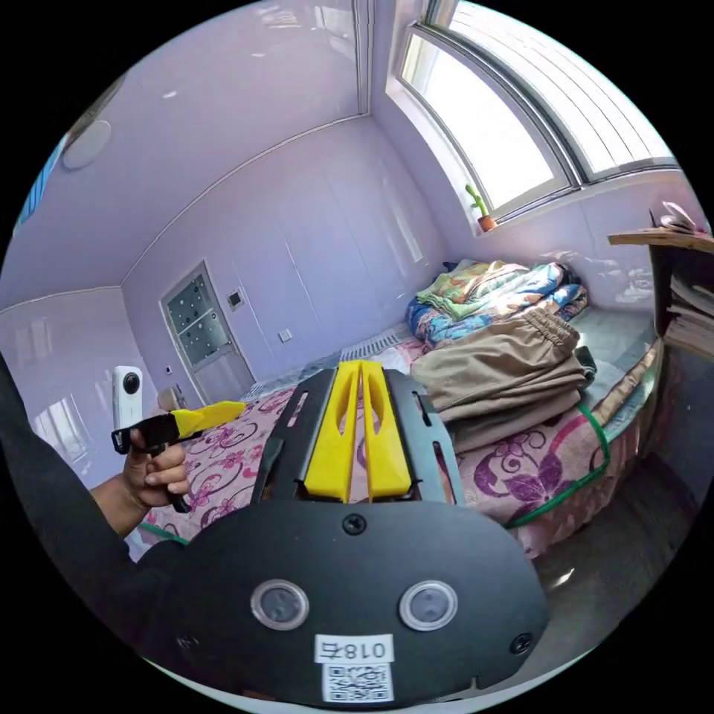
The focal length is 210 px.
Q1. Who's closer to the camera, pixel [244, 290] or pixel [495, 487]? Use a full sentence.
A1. The nearer to the camera, of pixel [244, 290] and pixel [495, 487], is pixel [495, 487].

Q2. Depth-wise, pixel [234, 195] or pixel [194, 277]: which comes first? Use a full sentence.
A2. When pixel [234, 195] and pixel [194, 277] are compared by distance to the camera, the closer is pixel [234, 195].

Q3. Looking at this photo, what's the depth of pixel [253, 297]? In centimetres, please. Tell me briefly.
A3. The distance from the camera to pixel [253, 297] is 181 cm.

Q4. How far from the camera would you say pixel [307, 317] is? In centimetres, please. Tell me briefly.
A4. Along the camera's viewing axis, pixel [307, 317] is 186 cm out.

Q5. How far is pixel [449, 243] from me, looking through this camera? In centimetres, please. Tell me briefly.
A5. The distance from the camera to pixel [449, 243] is 161 cm.

